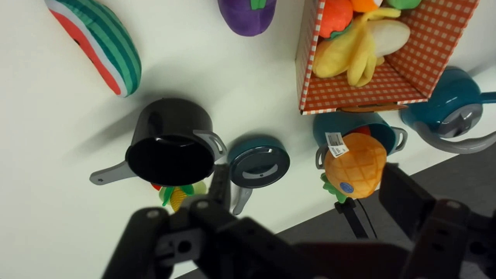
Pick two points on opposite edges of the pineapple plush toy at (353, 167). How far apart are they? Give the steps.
Real span ≈ 8.7 cm
Edges: (335, 188), (378, 141)
Span in the image = √((378 − 335)² + (188 − 141)²) = 64 px
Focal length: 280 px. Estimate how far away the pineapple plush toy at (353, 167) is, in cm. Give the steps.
Depth = focal length × real span ÷ span in the image = 280 × 8.7 ÷ 64 = 38.1 cm
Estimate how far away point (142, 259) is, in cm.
8.6
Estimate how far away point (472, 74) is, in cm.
50.3
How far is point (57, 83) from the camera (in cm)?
37.2
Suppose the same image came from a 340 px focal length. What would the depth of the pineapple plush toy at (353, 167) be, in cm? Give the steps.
Depth = focal length × real span ÷ span in the image = 340 × 8.7 ÷ 64 = 46.2 cm
